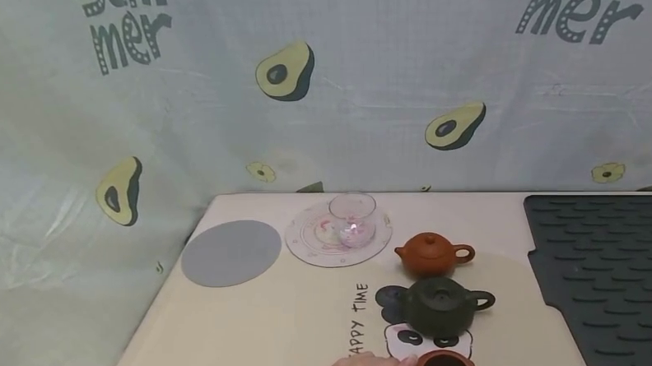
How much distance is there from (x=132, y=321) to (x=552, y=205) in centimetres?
68.0

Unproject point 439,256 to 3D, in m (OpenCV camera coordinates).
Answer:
(0.160, 0.115, 0.537)

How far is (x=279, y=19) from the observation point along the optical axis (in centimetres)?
54.0

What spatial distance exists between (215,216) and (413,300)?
40.1 centimetres

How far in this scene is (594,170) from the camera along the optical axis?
2.127 ft

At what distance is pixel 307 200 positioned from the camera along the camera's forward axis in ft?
2.44

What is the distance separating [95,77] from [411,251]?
443 millimetres

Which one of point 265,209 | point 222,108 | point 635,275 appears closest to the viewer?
point 635,275

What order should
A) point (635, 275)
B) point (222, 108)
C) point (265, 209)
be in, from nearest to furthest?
point (635, 275) → point (222, 108) → point (265, 209)

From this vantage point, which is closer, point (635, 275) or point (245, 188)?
point (635, 275)

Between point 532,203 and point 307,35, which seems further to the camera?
point 532,203

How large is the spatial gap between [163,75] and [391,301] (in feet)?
1.53

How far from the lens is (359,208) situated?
0.59m

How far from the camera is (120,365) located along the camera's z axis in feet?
1.63

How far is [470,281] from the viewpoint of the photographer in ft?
1.78

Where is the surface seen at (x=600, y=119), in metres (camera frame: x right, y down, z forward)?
(0.432, -0.111, 0.589)

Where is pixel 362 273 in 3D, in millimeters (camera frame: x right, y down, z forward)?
(55, 150, 575)

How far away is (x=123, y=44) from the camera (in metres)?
0.50

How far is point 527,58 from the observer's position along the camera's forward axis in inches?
21.24

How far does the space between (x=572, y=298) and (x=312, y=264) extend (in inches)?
14.61

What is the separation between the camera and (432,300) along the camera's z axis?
1.542 feet

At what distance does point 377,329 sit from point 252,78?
432mm
